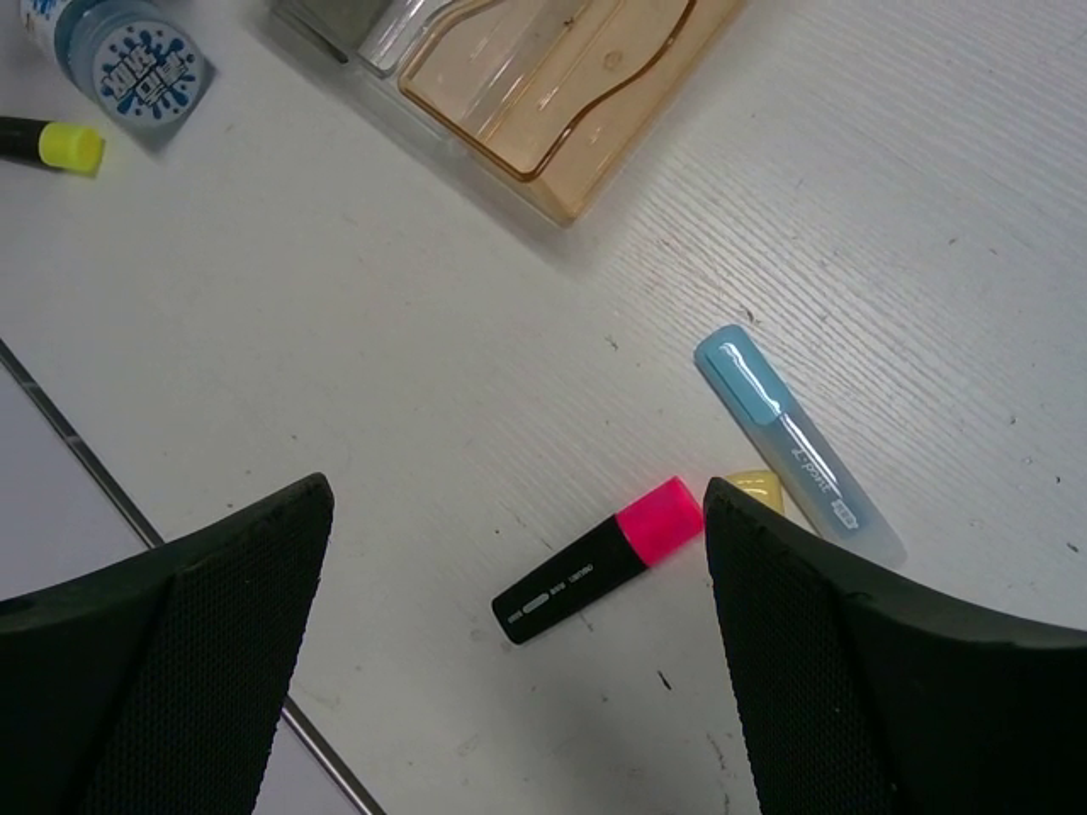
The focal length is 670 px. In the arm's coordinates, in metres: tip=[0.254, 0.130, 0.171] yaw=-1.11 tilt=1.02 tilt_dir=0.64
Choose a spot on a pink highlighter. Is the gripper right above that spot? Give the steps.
Pink highlighter: at (642, 533)
Going straight down, the gripper lands at: (631, 491)
Offset right in the picture ≈ 0.007 m
Offset up in the picture ≈ -0.018 m
Picture right, in the arm's axes = (cos(yaw), sin(yaw)) = (cos(-1.11), sin(-1.11)) = (0.445, -0.896)
Picture up, in the arm's axes = (-sin(yaw), cos(yaw)) = (0.896, 0.445)
Move = offset right × picture right + offset up × picture up = 0.007 × (0.445, -0.896) + (-0.018) × (0.896, 0.445) = (-0.013, -0.014) m
Target = tip + move = (0.254, 0.130) + (-0.013, -0.014) = (0.241, 0.116) m
Length of the move = √((-0.013)² + (-0.014)²) = 0.019 m
Lined up (within 0.02 m)? 0.019 < 0.02, so yes
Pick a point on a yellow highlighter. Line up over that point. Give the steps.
Yellow highlighter: at (58, 145)
Going straight down, the gripper lands at: (631, 491)
Offset right in the picture ≈ -0.347 m
Offset up in the picture ≈ 0.209 m
Picture right, in the arm's axes = (cos(yaw), sin(yaw)) = (cos(-1.11), sin(-1.11)) = (0.445, -0.896)
Picture up, in the arm's axes = (-sin(yaw), cos(yaw)) = (0.896, 0.445)
Move = offset right × picture right + offset up × picture up = -0.347 × (0.445, -0.896) + 0.209 × (0.896, 0.445) = (0.033, 0.404) m
Target = tip + move = (0.254, 0.130) + (0.033, 0.404) = (0.287, 0.534) m
Length of the move = √(0.033² + 0.404²) = 0.405 m
Lined up already (within 0.02 m)? 0.405 ≥ 0.02, so no
